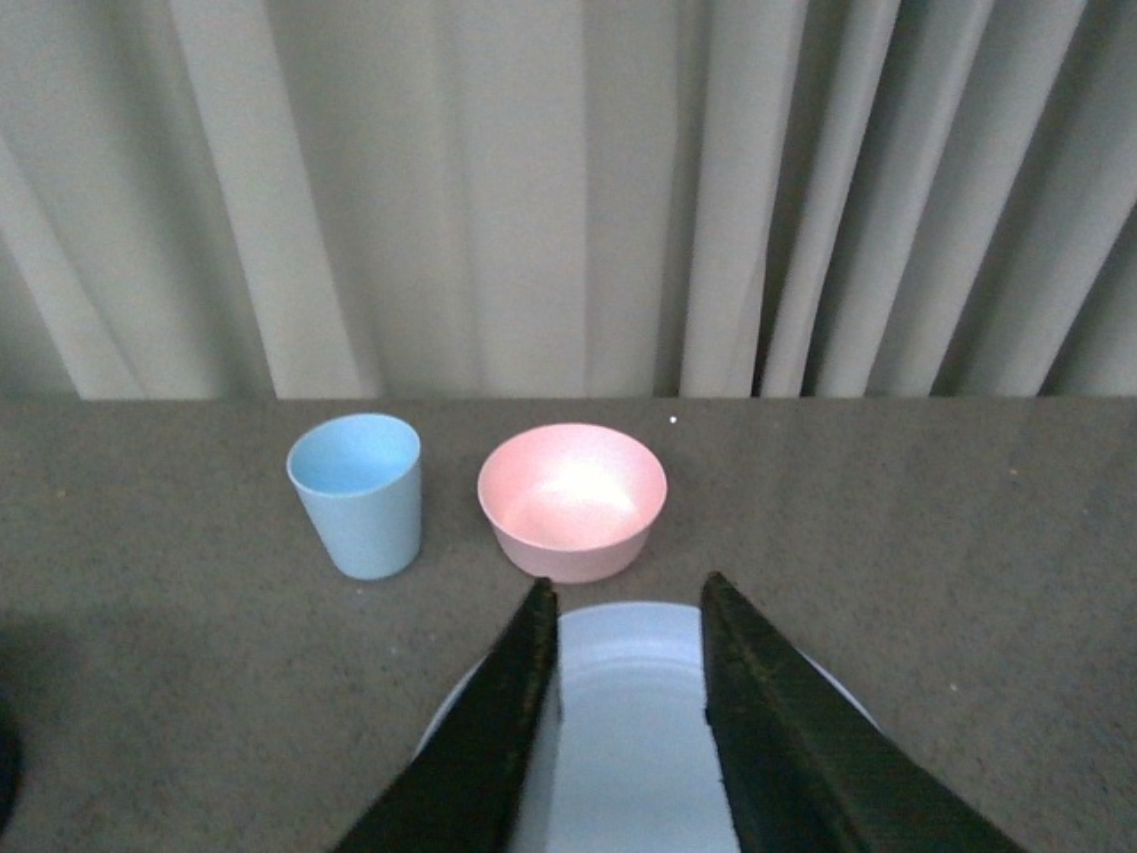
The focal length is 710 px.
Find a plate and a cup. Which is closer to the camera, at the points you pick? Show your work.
Plate: at (636, 781), depth ~ 32.8 cm
Cup: at (352, 466), depth ~ 44.0 cm
Comparison: 32.8 < 44.0
Answer: plate
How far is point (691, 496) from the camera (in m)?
0.497
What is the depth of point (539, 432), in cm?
48.6
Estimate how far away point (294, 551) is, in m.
0.454
